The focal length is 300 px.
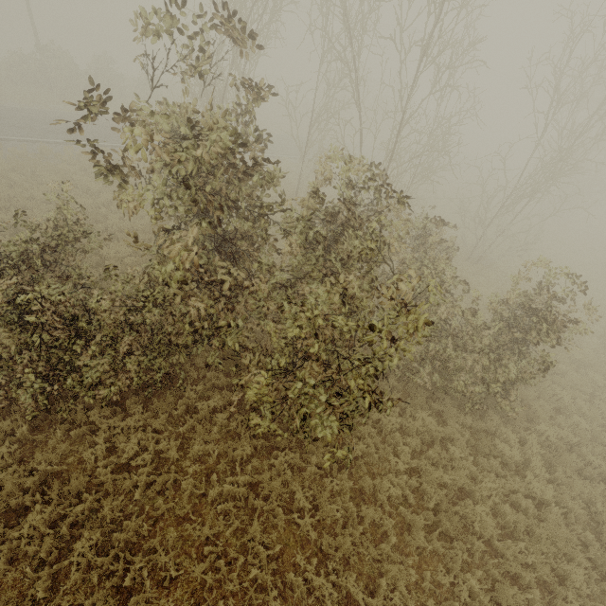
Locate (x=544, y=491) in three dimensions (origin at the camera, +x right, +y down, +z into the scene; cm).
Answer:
(641, 501, 803)

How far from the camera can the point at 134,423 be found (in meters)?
7.13

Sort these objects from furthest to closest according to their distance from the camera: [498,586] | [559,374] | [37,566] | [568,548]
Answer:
[559,374], [568,548], [498,586], [37,566]

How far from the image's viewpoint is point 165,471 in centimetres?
698

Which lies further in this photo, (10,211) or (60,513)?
(10,211)

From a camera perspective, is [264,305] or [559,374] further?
[559,374]

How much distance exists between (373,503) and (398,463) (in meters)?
1.22

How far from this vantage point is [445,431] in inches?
352

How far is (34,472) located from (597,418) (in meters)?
16.0

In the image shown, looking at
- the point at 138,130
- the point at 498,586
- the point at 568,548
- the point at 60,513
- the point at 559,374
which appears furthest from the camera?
the point at 559,374

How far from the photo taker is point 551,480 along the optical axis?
28.8 feet

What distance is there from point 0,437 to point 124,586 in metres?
4.21

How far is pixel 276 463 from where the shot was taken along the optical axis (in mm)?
7195

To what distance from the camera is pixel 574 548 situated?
7.41 meters

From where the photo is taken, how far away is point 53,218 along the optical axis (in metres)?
7.45

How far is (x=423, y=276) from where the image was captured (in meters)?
8.19

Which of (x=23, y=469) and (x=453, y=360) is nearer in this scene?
(x=23, y=469)

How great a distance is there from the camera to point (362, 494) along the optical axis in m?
7.45

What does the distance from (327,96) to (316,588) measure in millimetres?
19507

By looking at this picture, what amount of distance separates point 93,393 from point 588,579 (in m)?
12.0

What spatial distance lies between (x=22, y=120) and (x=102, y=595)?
27.1 m

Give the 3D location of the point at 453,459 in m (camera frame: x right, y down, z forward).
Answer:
(4.23, 4.42, 8.54)
